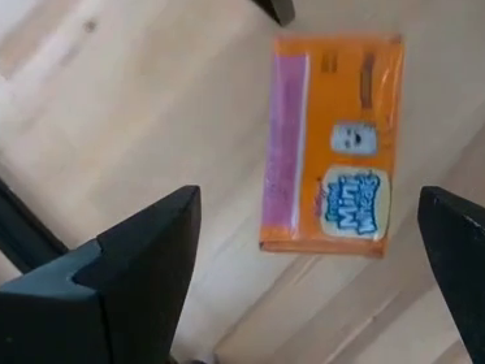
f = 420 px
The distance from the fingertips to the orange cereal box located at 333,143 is 1 inch.
